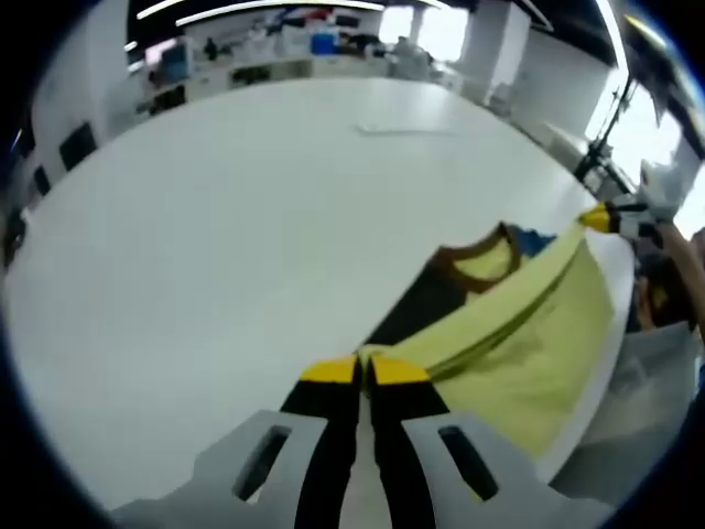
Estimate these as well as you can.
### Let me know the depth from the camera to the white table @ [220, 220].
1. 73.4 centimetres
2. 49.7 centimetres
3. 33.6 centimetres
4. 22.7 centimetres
4. 22.7 centimetres

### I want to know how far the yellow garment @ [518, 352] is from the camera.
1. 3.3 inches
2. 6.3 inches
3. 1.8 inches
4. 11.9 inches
2. 6.3 inches

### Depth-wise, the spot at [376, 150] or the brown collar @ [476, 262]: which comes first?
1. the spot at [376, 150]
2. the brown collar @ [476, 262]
2. the brown collar @ [476, 262]

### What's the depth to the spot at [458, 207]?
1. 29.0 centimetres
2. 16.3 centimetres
1. 29.0 centimetres

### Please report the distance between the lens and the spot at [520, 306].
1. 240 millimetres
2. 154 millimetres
2. 154 millimetres

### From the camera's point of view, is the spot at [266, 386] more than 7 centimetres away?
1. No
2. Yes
2. Yes

